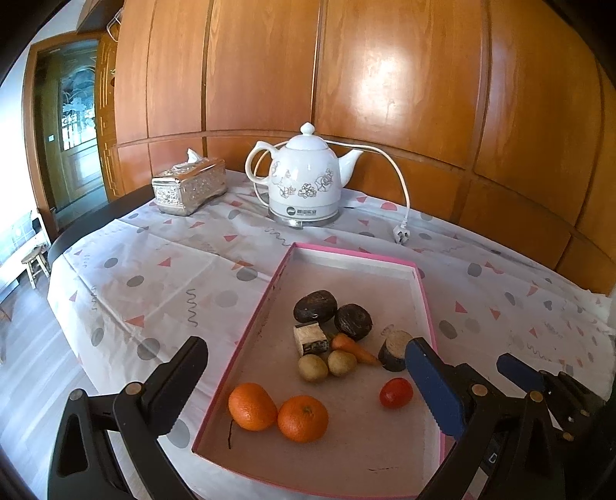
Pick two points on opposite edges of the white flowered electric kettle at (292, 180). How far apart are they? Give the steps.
True size ≈ 14.8 cm
Edge pixels: (267, 191), (339, 162)
Apparent size = √((339 − 267)² + (191 − 162)²) = 78 px
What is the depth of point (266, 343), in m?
0.23
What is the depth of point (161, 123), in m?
0.66
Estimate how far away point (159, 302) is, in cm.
26.8
